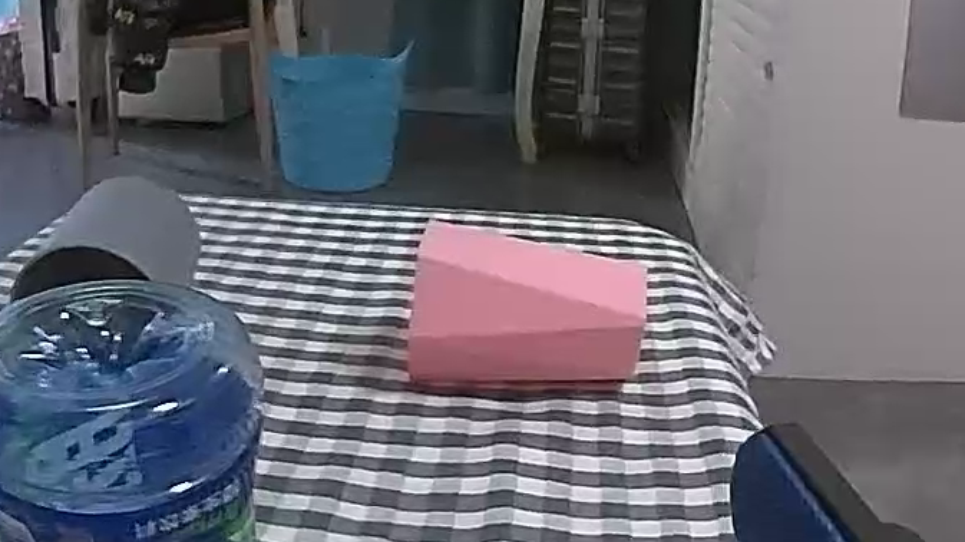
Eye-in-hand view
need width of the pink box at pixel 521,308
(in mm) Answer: About 63 mm.
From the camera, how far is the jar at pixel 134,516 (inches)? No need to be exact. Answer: About 7 in.
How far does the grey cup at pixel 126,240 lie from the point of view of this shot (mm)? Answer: About 364 mm.
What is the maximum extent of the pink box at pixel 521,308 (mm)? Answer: About 96 mm.
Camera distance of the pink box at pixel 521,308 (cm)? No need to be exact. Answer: About 35 cm.
